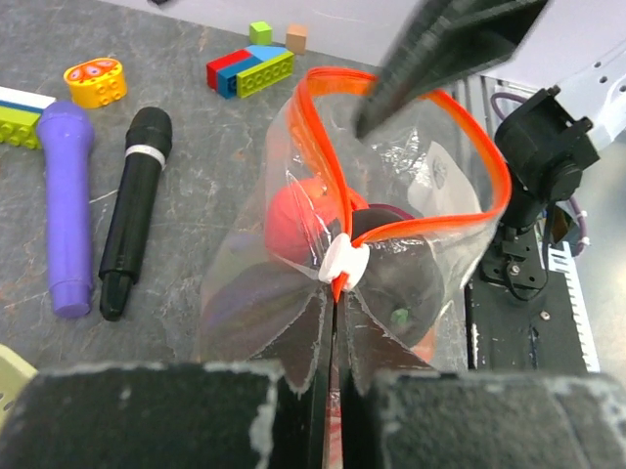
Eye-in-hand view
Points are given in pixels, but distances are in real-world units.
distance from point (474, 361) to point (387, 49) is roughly 50.7 cm
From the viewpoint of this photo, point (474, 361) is 37.7 cm away.
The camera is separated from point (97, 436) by 3.2 cm.
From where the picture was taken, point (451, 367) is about 37.0 cm away.
